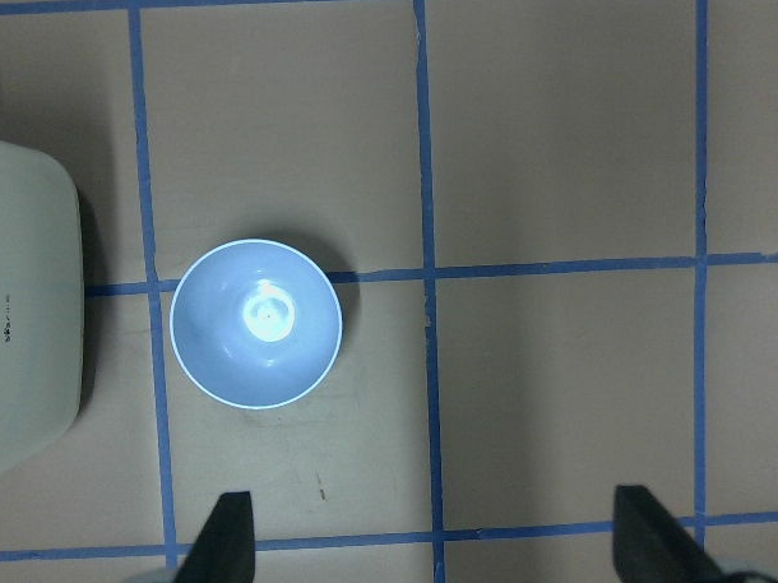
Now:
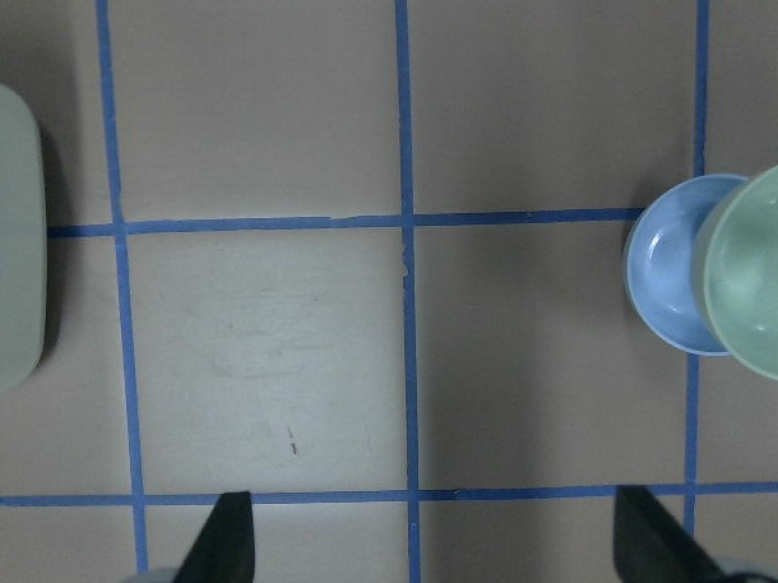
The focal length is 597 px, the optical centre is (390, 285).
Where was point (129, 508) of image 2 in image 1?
[162, 557]
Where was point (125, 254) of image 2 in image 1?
[159, 311]
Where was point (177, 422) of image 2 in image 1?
[209, 472]
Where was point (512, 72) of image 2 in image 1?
[524, 134]
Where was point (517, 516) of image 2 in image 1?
[537, 552]
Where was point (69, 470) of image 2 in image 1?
[102, 521]
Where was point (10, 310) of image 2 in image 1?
[54, 371]
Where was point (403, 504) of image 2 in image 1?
[429, 545]
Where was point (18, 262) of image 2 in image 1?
[61, 323]
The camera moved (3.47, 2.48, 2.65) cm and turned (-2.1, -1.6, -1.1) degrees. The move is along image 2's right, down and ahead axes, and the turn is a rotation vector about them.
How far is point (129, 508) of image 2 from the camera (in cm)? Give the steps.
Match in image 1: (162, 557)
Lens distortion: small
With the camera's turn undone = (162, 557) rotated by (2.1, 1.6, 1.1) degrees = (179, 524)
Shift in x = 179 − 129 = 50 px
Pixels from centre = 179 − 390 = -211 px
Depth = (focal length × move right − pixels from centre × move ahead) ÷ shift = (597 × 3.47 − (-211) × 2.65) ÷ 50 = (2071.59 − (-559.15)) ÷ 50 = 2630.74 ÷ 50 = 52.6 cm
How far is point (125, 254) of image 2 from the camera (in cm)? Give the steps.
Match in image 1: (159, 311)
Lens distortion: small
With the camera's turn undone = (159, 311) rotated by (2.1, 1.6, 1.1) degrees = (178, 285)
Shift in x = 178 − 125 = 53 px
Pixels from centre = 178 − 390 = -212 px
Depth = (focal length × move right − pixels from centre × move ahead) ÷ shift = (597 × 3.47 − (-212) × 2.65) ÷ 53 = (2071.59 − (-561.8)) ÷ 53 = 2633.39 ÷ 53 = 49.7 cm
